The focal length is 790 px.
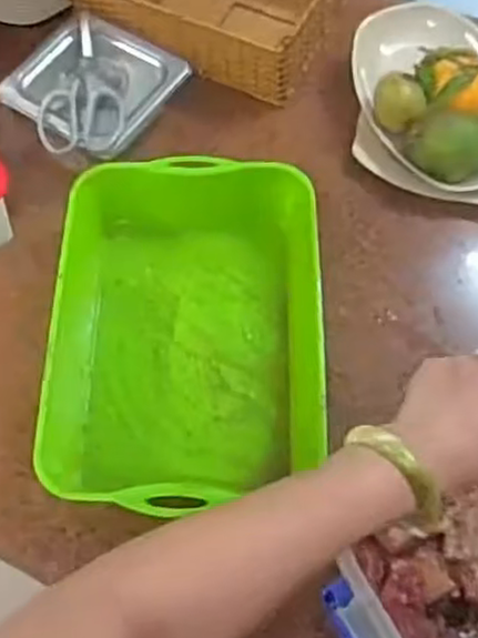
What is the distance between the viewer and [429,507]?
18.99 inches

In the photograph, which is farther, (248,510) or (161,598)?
(248,510)

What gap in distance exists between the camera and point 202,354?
796mm

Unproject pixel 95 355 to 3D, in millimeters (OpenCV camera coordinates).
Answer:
(-146, 35, 794)

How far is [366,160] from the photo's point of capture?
34.95 inches

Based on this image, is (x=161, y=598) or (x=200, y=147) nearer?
(x=161, y=598)

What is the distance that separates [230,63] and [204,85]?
0.221 feet

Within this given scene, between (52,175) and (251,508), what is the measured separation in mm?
615

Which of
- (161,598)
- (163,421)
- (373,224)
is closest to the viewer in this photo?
(161,598)

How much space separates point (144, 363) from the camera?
0.80 m

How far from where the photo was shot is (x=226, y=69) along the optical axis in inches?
36.11

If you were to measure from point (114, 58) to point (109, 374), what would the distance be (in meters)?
0.37

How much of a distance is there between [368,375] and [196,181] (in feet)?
0.89

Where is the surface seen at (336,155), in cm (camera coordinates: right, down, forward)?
(11.0, -18.7, 89.1)

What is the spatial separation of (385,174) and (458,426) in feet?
1.47

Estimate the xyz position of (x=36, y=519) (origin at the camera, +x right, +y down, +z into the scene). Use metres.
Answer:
(-0.188, 0.183, 0.734)

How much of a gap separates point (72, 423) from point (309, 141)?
1.374ft

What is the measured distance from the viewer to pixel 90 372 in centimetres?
78.0

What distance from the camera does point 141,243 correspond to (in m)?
0.86

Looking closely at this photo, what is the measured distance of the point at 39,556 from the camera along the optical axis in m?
0.72

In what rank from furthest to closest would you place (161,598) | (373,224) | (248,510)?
(373,224) → (248,510) → (161,598)

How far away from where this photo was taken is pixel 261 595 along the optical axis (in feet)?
1.39

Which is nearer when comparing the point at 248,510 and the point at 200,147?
the point at 248,510
